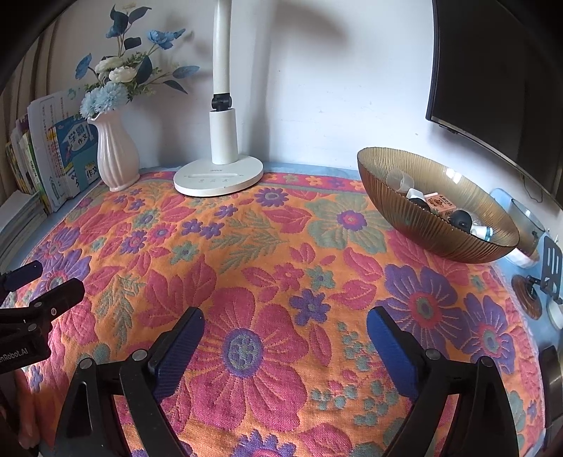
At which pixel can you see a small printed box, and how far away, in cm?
[439, 206], 28.1 cm

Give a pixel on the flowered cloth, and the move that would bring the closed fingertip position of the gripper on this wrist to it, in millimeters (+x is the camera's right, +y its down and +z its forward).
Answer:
(281,246), offset (-4, -40, 96)

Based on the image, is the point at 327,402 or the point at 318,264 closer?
the point at 327,402

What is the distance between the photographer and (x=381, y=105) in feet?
1.103

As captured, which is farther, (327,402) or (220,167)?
(220,167)

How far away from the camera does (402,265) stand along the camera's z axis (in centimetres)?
20.7

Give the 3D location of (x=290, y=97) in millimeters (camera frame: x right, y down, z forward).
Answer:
(13, -296, 349)

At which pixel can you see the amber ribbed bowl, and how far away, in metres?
(404, 210), 0.184 metres

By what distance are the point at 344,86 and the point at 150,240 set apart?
424 mm

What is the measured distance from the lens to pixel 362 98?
333mm

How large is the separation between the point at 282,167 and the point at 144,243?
269 millimetres

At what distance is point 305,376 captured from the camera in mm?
126

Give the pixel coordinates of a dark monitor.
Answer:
(499, 77)

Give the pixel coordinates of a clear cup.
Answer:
(399, 179)

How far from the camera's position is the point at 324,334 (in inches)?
5.94

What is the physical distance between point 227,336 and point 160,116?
0.487m

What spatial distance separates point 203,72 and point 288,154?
0.865 feet

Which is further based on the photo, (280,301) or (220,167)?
(220,167)

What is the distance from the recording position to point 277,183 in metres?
0.335

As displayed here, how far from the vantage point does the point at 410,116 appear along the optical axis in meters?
0.337

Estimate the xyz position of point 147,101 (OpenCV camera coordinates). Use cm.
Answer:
(-31.2, -33.9, 33.4)

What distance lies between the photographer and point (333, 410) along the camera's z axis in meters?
0.107
